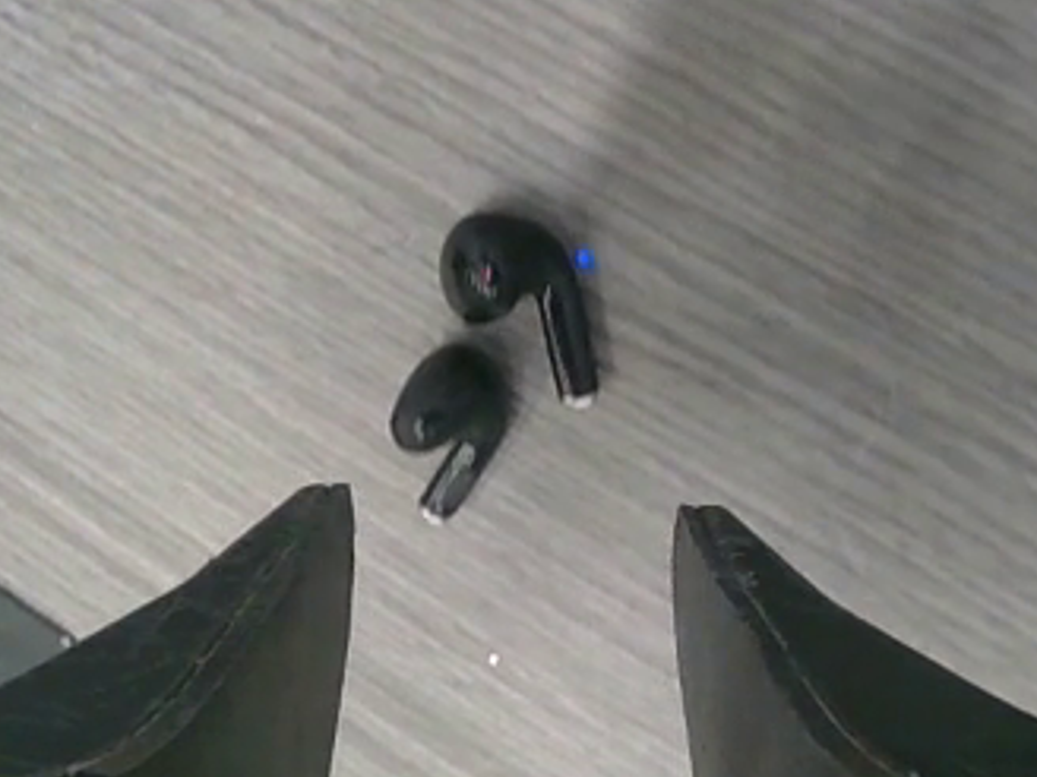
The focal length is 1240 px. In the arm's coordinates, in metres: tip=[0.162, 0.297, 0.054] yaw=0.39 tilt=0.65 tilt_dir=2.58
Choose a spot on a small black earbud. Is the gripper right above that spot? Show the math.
Small black earbud: pixel (456, 396)
Spot straight below the gripper: (618, 428)
Error right in the image ≈ -0.021 m
Error up in the image ≈ 0.005 m
Image right, in the arm's axes = (cos(yaw), sin(yaw)) = (cos(0.39), sin(0.39)) = (0.925, 0.380)
Image up, in the arm's axes = (-sin(yaw), cos(yaw)) = (-0.380, 0.925)
Move = error right · image right + error up · image up = -0.021 · (0.925, 0.380) + 0.005 · (-0.380, 0.925) = (-0.021, -0.003) m
Goal = tip + move = (0.162, 0.297) + (-0.021, -0.003) = (0.141, 0.294) m
Length of the move = √((-0.021)² + (-0.003)²) = 0.021 m
Lined up (within 0.02 m)? 0.021 ≥ 0.02, so no
